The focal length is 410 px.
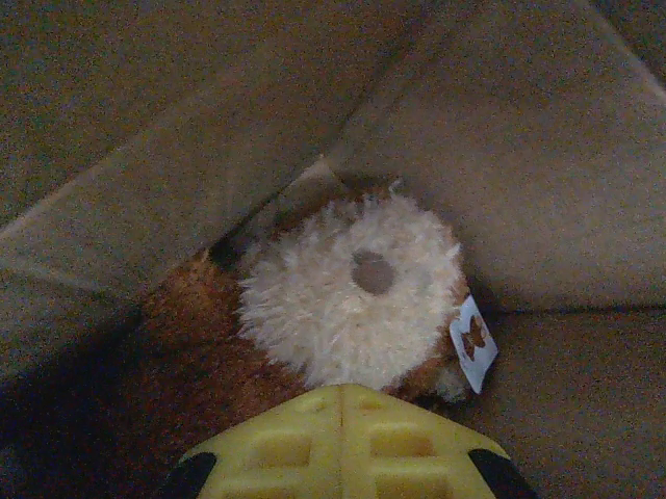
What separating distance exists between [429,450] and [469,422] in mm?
99

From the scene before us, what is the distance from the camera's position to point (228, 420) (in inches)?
5.37

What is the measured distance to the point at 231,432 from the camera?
0.227 feet

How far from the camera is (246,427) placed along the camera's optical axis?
2.78 inches

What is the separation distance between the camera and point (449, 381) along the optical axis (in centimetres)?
16.6

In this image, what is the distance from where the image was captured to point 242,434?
0.069m

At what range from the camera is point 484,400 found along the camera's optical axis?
0.161 m

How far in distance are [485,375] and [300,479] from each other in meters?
0.135

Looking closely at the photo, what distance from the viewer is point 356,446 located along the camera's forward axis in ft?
0.211

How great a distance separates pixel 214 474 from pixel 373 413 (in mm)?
30

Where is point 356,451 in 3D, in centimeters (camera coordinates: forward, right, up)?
(6.3, 0.3, -3.2)

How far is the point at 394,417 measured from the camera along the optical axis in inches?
2.87

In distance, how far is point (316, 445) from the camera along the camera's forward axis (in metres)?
0.066

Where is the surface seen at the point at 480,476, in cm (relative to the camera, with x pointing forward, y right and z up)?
(5.6, 2.0, -3.2)

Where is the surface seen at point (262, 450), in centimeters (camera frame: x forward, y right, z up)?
(7.1, -1.3, -3.5)
